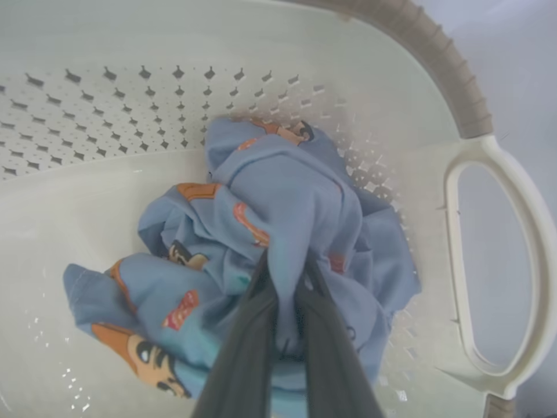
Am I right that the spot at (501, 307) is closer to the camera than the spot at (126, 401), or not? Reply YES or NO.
NO
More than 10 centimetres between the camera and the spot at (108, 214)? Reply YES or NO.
YES
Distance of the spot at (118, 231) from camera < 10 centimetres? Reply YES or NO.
NO
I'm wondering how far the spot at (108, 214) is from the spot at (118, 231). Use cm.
Roughly 1.3 centimetres.
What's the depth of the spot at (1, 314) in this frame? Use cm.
Estimated at 18.6 centimetres.
